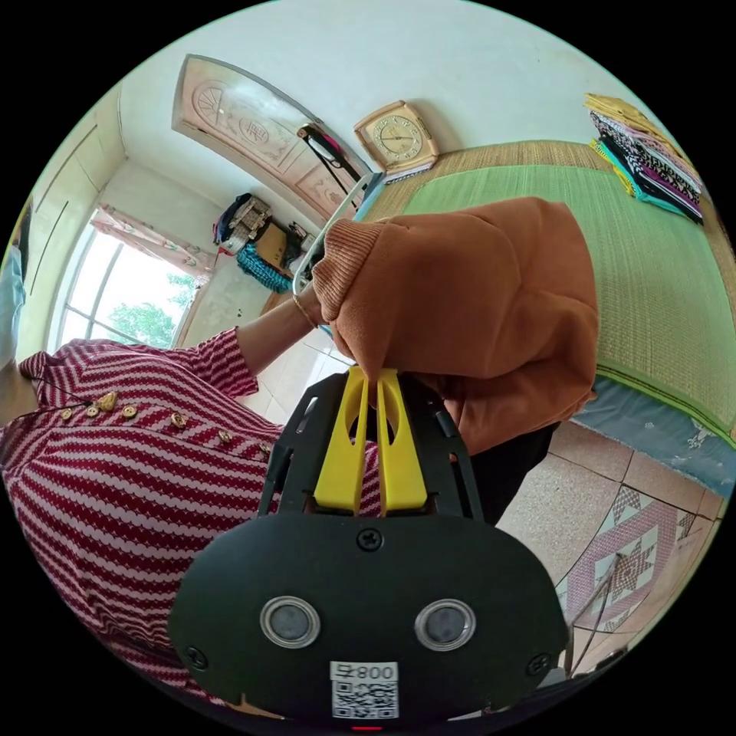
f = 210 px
1. camera distance: the spot at pixel x=185, y=293 less than the spot at pixel x=330, y=481? Answer in JSON.
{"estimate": false}
2. Estimate how far from the lens the spot at pixel x=182, y=284 is. (in metres) Answer in JSON.
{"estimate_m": 1.60}
3. the depth at the spot at pixel x=202, y=307 in metres? Answer in JSON.
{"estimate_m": 1.78}
4. Which of the spot at pixel x=261, y=228 and the spot at pixel x=227, y=218 is at the front, depth-wise? Answer in JSON.
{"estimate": "spot at pixel x=227, y=218"}
5. distance camera the spot at pixel x=231, y=222
(in metres) Answer in JSON.
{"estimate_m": 1.21}
